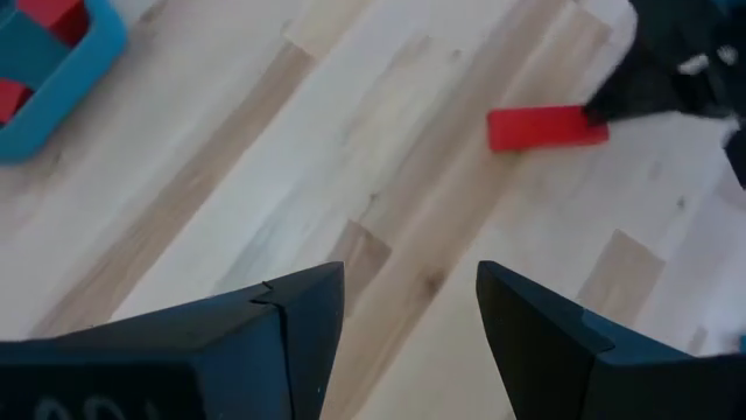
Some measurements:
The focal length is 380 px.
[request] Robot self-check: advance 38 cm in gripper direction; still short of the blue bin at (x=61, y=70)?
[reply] no
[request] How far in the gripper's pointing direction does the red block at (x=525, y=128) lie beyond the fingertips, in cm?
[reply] 19.3 cm
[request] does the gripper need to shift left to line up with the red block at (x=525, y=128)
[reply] no
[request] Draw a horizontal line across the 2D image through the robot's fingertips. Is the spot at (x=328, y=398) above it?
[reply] no
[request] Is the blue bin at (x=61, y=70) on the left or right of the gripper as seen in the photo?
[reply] left
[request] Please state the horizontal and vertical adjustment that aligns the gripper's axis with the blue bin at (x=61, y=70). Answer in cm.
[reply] left 21.4 cm and up 6.0 cm
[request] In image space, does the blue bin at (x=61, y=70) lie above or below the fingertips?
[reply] above
